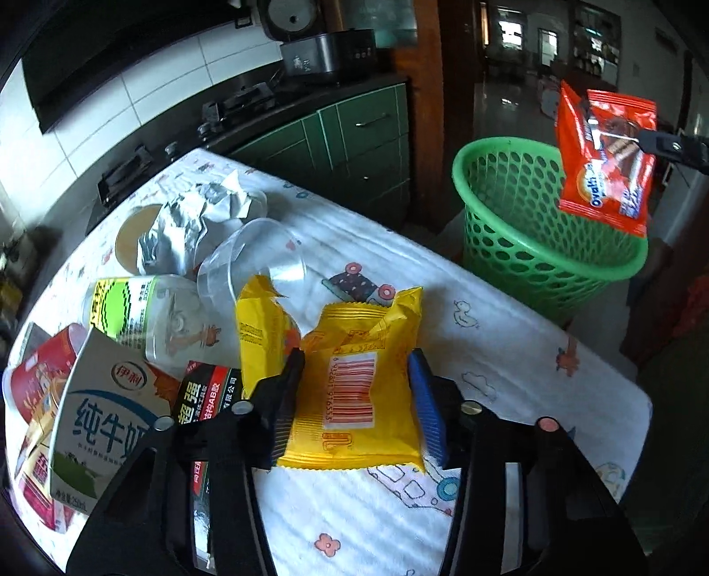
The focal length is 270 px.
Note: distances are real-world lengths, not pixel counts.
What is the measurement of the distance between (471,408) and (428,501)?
0.07 meters

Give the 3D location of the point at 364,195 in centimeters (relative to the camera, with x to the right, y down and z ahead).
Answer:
(2.8, -34.0, 99.1)

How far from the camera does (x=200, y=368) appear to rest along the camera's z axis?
13.6 centimetres

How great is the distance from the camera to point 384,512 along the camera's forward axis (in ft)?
0.32

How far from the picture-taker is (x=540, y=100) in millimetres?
2346

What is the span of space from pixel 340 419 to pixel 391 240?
0.464 feet

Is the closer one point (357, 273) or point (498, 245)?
point (357, 273)

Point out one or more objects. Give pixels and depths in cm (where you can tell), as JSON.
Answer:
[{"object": "clear plastic cup", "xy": [253, 262]}, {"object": "labelled bottle", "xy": [142, 310], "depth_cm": 12.8}, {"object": "black box", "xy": [208, 395], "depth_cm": 12.5}, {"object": "yellow wrapper", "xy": [364, 390], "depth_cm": 10.1}, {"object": "milk carton", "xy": [102, 412]}, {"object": "orange wrapper", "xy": [605, 160]}]

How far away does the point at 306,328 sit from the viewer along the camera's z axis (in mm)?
167

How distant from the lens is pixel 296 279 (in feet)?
0.63

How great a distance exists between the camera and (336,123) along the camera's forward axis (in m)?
0.72

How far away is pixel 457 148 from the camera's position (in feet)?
3.36

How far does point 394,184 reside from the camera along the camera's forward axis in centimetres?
107.2

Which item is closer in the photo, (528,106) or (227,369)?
(227,369)

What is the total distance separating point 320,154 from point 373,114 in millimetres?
247

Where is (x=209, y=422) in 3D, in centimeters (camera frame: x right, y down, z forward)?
(-4.5, 4.1, 6.7)

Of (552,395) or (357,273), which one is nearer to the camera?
(552,395)

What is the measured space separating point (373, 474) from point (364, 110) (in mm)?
918
